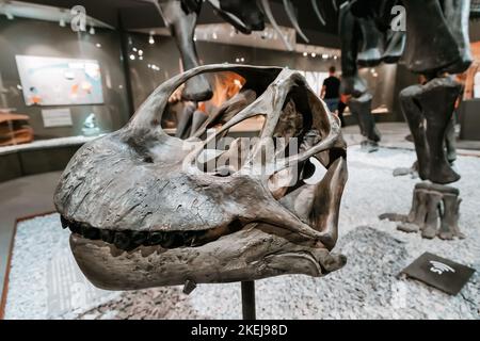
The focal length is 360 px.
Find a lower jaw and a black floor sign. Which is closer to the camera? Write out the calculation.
Lower jaw: pixel (201, 260), depth ≈ 71.5 cm
Black floor sign: pixel (440, 273), depth ≈ 145.6 cm
Comparison: 71.5 < 145.6
Answer: lower jaw
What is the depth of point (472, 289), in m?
1.381
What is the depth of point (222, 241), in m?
0.726
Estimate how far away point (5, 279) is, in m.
1.508
